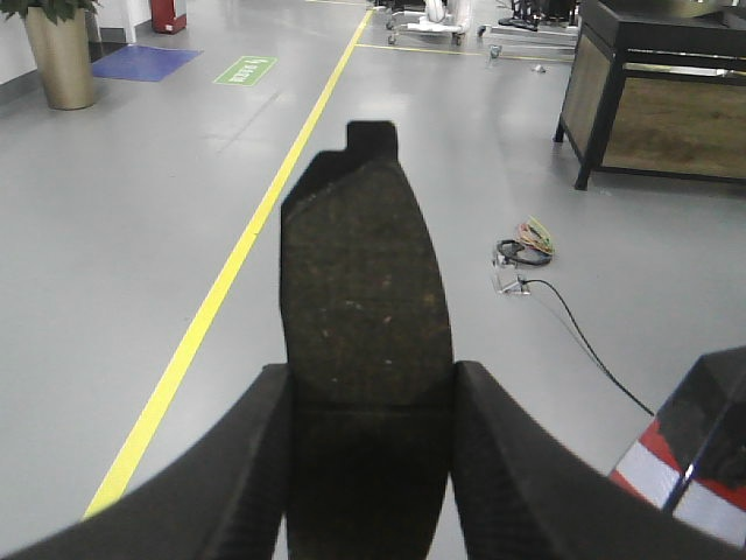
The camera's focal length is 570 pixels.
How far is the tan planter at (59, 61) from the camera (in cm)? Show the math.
Physical span ≈ 43.6 cm
Edge pixels: (55, 24), (66, 109)
Apparent span = √((66 - 55)² + (109 - 24)²) = 86 px
Depth = focal length · physical span / apparent span = 570 · 43.6 / 86 = 289.0 cm
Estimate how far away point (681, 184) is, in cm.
274.7
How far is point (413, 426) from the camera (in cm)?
11.4
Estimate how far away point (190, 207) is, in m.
2.324
